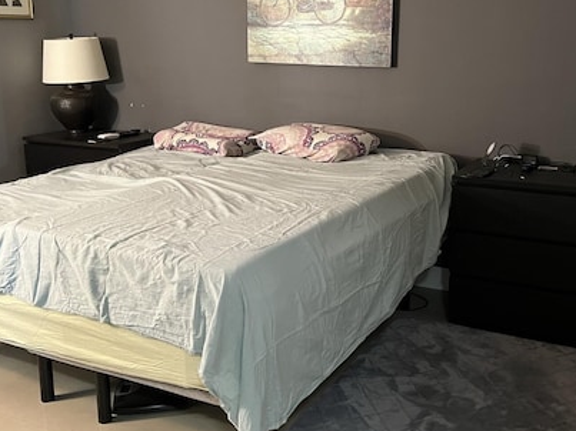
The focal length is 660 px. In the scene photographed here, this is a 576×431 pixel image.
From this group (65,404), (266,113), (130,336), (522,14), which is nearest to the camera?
(130,336)

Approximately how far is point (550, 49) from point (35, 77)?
126 inches

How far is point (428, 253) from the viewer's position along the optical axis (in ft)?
9.92

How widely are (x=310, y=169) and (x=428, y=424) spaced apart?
4.40ft

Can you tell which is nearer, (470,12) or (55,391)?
(55,391)

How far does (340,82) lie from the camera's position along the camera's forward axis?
366 cm

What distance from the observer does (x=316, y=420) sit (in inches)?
93.3

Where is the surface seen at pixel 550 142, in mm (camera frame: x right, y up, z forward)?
(1305, 364, 3175)

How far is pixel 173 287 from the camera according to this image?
1951 mm

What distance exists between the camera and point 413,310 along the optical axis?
10.9ft

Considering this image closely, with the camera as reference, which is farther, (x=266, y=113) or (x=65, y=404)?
(x=266, y=113)

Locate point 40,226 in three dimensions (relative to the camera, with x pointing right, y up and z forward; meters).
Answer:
(-0.83, -0.03, 2.30)

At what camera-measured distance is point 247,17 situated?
3830 mm

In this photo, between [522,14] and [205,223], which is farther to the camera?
[522,14]

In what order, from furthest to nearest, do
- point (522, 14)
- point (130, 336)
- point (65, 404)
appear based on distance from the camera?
1. point (522, 14)
2. point (65, 404)
3. point (130, 336)

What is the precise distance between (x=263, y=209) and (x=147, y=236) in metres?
0.48

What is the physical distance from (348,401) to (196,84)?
7.86 feet

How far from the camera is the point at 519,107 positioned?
3.21m

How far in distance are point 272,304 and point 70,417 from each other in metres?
1.00

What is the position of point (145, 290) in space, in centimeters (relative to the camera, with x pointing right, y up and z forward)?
(-42, -22, 201)

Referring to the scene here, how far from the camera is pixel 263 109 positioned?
395 cm

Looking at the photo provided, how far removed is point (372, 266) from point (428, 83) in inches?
53.0

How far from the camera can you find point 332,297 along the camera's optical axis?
2221 mm
